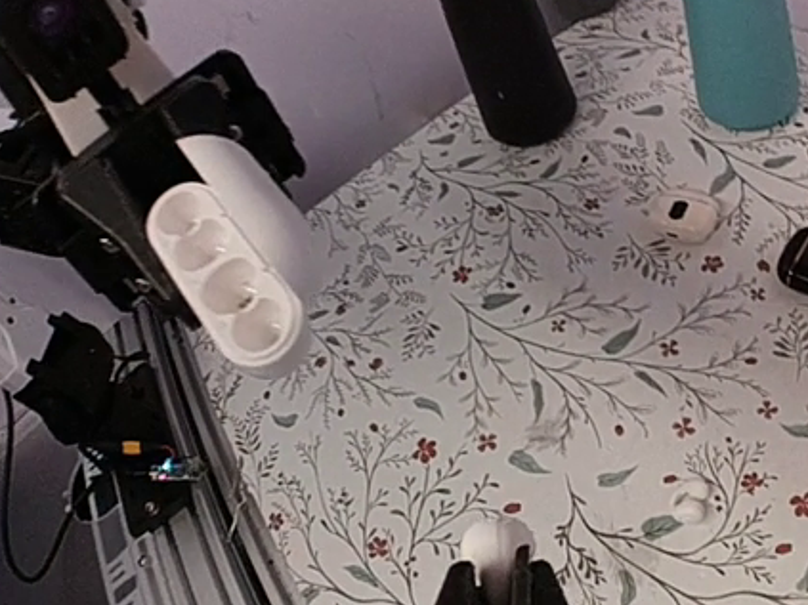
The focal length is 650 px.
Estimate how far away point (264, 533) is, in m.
0.437
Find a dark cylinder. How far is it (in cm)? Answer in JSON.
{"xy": [505, 48], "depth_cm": 57.1}
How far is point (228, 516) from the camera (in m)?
0.457
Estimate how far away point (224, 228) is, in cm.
16.2
